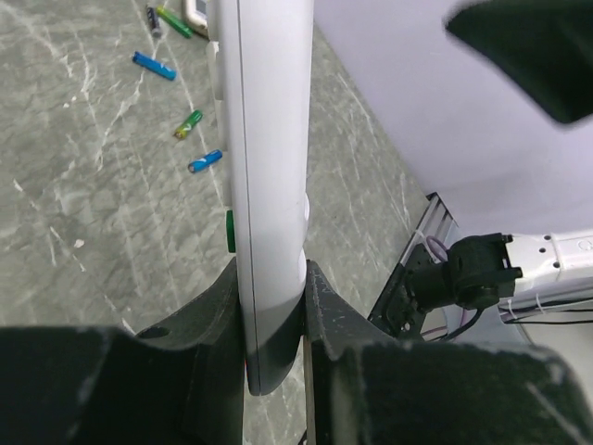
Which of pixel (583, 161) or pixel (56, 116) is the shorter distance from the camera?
pixel (56, 116)
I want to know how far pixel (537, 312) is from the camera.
28.9 inches
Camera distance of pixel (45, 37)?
12.2 inches
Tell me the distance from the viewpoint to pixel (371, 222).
22.0 inches
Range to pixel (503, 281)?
17.0 inches
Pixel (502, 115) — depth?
25.2 inches
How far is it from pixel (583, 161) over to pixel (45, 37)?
30.5 inches
